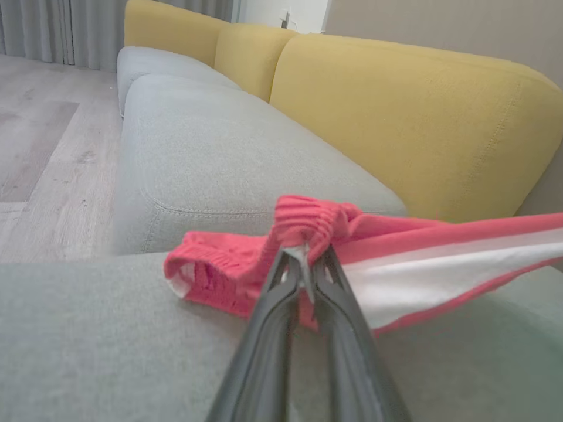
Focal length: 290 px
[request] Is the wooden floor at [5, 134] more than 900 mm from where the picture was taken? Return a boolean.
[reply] true
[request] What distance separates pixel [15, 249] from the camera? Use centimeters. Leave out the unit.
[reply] 71.8
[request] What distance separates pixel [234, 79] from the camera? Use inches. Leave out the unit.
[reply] 73.6
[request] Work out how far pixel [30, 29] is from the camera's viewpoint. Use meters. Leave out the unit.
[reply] 2.535
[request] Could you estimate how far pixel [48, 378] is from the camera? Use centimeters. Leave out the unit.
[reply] 14.6
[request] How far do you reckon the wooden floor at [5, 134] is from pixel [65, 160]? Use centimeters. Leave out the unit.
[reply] 34.5
